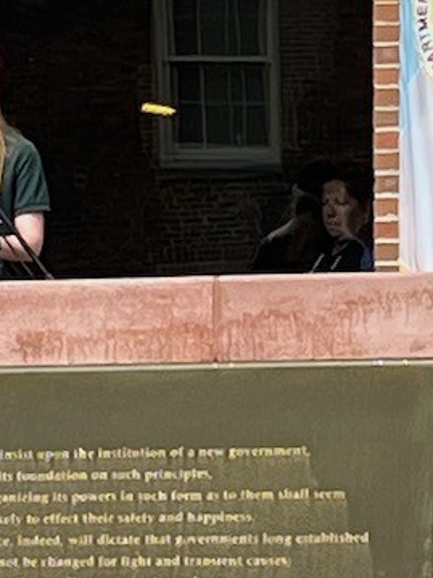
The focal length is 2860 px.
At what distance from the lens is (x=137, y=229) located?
10676mm

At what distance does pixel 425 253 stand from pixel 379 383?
4.57 feet

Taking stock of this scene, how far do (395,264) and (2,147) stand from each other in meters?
1.67

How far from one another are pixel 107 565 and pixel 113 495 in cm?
19

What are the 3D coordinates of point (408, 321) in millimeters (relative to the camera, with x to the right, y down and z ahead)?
(505, 84, 7571)

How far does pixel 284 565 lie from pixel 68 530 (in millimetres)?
579

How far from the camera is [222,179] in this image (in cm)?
1068

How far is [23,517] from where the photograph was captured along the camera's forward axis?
760 cm

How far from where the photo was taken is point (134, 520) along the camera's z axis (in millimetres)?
7523

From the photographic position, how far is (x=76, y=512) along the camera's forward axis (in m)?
7.56

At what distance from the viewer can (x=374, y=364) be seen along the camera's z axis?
7.52 m

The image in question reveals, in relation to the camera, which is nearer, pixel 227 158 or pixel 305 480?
pixel 305 480

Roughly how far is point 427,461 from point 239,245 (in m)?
3.27

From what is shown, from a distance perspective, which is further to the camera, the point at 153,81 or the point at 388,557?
the point at 153,81

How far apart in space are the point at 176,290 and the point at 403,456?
787mm

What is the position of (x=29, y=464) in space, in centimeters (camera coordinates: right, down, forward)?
(-50, 47, 766)

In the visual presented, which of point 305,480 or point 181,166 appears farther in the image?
point 181,166

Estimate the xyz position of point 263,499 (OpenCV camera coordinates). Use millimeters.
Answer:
(121, 547, 7467)

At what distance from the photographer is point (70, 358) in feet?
25.5

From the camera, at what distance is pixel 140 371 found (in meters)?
7.66

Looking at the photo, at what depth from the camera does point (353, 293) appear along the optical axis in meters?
7.61
